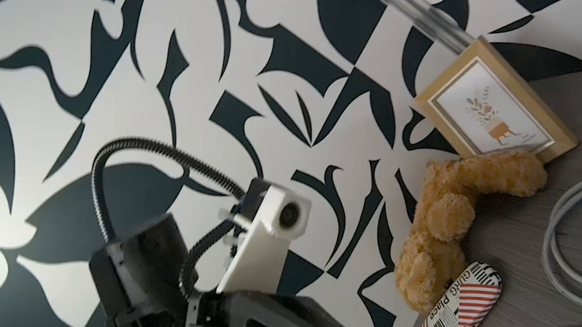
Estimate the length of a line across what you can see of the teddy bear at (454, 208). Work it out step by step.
Physical size ≈ 24.2 cm
Endpoints: (396, 273), (508, 150)
Apparent size = sqrt((508 - 396)^2 + (273 - 150)^2) = 166 px
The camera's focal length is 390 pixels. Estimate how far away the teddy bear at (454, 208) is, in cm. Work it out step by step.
Distance = focal length * physical size / apparent size = 390 * 24.2 / 166 = 56.9 cm
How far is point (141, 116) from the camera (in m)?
0.63
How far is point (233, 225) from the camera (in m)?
0.31
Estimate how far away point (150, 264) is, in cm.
30.3
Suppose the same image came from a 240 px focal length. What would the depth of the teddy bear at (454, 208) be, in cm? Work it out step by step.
Distance = focal length * physical size / apparent size = 240 * 24.2 / 166 = 35.0 cm
